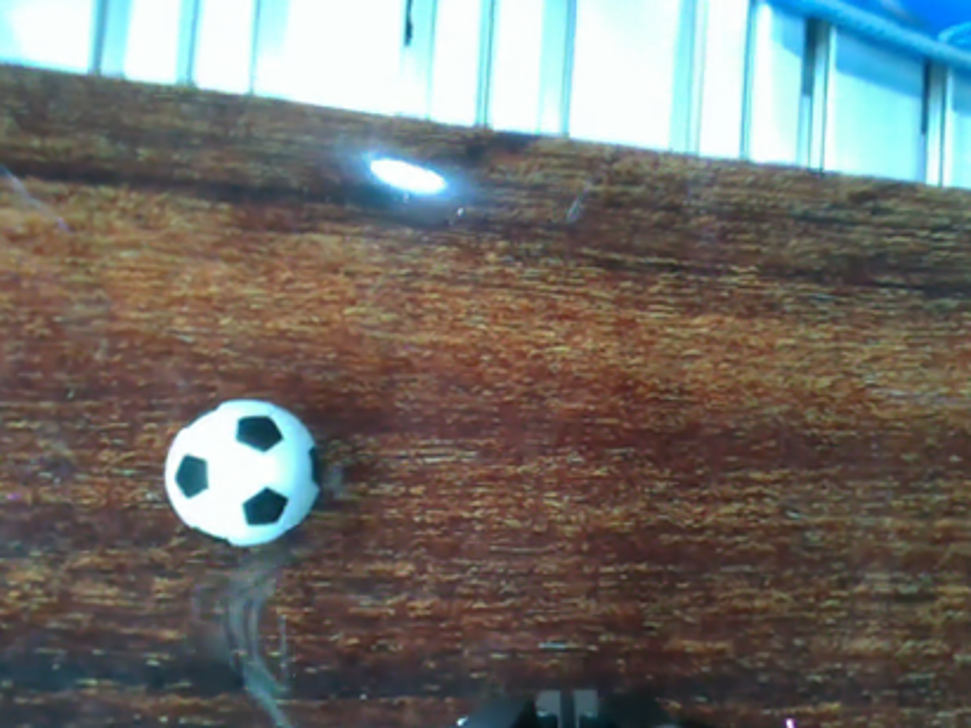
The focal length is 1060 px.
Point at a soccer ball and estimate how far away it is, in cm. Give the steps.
Position in the image: (239, 469)
Edge pixels: (166, 472), (315, 472)
Size in the image = 315 − 166 = 149 px
Actual size ≈ 3.3 cm
Distance from the camera = focal length × actual size ÷ size in the image = 1060 × 3.3 ÷ 149 = 23.5 cm
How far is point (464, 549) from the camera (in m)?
0.29
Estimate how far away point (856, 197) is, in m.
0.32
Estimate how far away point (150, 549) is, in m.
0.27
